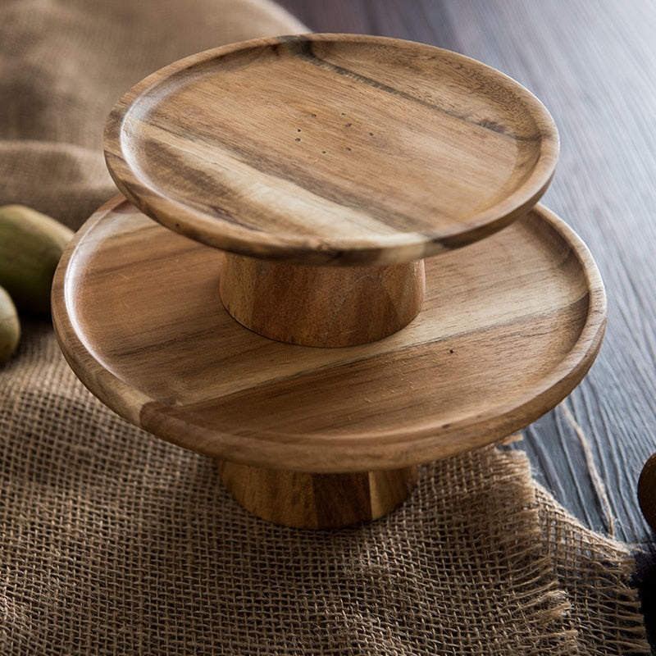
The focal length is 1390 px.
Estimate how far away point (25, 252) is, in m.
0.895
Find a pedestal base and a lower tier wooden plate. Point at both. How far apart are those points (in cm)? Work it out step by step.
Pedestal base: pixel (317, 494), depth ≈ 76.0 cm
Lower tier wooden plate: pixel (315, 394), depth ≈ 68.7 cm
Offset in the image plane ≈ 5.8 cm
Depth offset = 76.0 - 68.7 = 7.3 cm
Total distance = sqrt(offset in the image plane^2 + depth offset^2) = sqrt(5.8^2 + 7.3^2) = 9.3 cm
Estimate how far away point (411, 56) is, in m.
0.752
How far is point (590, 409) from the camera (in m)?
0.882
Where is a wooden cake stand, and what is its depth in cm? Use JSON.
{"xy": [327, 268], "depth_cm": 68.9}
